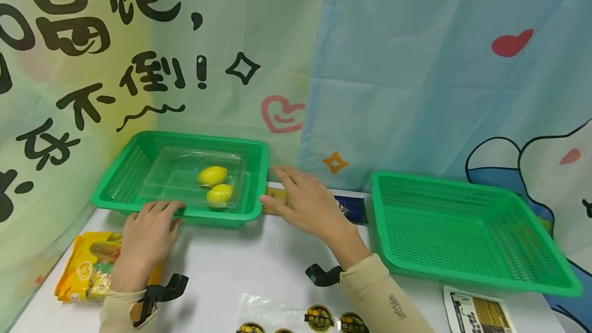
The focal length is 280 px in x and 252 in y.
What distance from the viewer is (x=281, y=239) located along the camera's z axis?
2.034 ft

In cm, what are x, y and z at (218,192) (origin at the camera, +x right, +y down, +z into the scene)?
(-17.7, 6.6, 61.5)

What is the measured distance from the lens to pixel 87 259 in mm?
451

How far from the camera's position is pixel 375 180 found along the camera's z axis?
2.188 feet

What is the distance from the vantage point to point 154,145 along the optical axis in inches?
27.18

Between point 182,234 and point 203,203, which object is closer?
point 182,234

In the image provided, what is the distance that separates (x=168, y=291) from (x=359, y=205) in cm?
47.3

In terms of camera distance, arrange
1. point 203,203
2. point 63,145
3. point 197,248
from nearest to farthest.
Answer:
1. point 63,145
2. point 197,248
3. point 203,203

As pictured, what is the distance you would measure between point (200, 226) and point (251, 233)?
121 mm

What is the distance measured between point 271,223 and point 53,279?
17.58 inches

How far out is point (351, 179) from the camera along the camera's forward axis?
73.2 cm

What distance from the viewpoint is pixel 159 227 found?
16.81 inches

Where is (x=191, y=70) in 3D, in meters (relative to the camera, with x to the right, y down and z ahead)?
(-0.216, -0.221, 0.549)

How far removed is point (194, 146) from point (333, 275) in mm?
467

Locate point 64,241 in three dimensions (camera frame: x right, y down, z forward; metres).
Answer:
(-0.464, 0.169, 0.509)

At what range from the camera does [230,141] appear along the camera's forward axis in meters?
0.707

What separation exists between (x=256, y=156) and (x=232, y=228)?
20.6 cm

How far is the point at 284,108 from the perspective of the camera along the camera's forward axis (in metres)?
0.628

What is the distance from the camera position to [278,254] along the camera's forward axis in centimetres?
58.6

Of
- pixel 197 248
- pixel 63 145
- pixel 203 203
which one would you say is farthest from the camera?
pixel 203 203

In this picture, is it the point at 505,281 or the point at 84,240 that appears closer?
the point at 84,240

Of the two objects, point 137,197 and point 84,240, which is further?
point 137,197

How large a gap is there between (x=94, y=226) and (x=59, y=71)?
0.360 m
